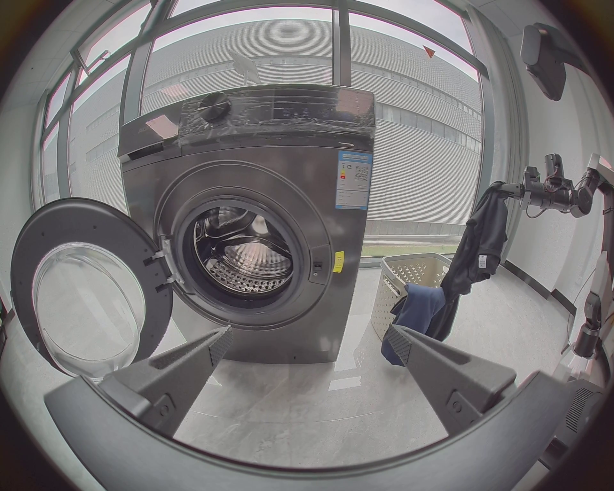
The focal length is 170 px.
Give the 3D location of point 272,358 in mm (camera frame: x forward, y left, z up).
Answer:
(533, 124, -419)

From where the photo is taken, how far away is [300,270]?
380 millimetres

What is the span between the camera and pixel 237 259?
2.204 ft

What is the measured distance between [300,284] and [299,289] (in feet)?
0.046

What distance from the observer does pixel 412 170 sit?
1.039 m

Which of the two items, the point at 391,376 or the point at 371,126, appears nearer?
the point at 371,126

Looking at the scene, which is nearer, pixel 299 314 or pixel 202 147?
pixel 202 147

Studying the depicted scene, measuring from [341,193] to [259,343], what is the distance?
20.15 inches

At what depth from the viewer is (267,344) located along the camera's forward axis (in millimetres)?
491

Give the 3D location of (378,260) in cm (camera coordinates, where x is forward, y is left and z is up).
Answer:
(124.9, -56.7, -12.3)

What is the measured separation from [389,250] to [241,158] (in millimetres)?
1324

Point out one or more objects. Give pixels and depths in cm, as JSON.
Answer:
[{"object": "drum", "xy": [240, 255], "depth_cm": 67.9}]

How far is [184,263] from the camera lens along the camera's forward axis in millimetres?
364

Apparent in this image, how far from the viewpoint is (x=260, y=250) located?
678 millimetres

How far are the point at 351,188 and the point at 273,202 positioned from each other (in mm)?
155

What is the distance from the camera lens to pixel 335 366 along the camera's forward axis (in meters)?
0.561

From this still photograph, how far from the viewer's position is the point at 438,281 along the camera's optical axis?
68.8 centimetres

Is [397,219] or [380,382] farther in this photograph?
[397,219]
